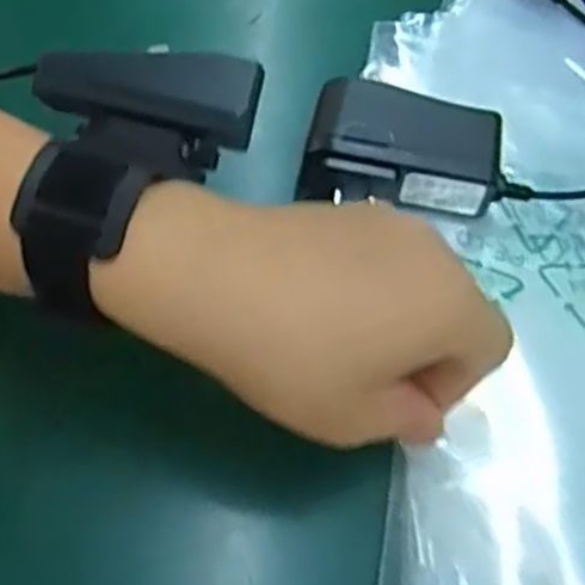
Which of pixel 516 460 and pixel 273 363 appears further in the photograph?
pixel 516 460

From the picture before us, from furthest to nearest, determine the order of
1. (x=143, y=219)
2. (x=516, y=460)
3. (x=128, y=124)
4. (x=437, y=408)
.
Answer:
(x=516, y=460) → (x=437, y=408) → (x=128, y=124) → (x=143, y=219)

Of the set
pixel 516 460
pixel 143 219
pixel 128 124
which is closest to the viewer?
pixel 143 219

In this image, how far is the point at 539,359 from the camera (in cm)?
34.0

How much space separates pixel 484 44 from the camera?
404 millimetres

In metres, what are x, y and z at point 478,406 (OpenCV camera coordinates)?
(0.063, 0.038, 0.329)

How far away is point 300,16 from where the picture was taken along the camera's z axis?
522 millimetres

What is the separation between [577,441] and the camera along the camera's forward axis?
33.3 cm

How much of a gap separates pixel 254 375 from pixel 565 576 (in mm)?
134

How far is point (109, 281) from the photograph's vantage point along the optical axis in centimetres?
23.7

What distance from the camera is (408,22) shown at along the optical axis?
0.405 m

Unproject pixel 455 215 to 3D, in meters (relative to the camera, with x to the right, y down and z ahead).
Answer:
(0.064, -0.032, 0.359)

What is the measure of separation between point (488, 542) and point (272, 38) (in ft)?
1.072

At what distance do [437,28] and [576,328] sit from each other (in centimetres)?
15.0

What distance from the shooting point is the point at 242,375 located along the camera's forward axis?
25.1 cm

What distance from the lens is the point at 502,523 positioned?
12.47 inches

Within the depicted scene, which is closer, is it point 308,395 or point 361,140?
point 308,395

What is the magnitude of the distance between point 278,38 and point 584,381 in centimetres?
28.5

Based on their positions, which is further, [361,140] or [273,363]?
[361,140]

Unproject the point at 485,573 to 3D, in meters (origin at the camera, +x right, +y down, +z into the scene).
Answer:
(0.060, 0.088, 0.309)

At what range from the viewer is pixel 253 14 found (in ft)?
1.702

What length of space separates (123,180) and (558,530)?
0.191 meters

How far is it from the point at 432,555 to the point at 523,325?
9.0cm
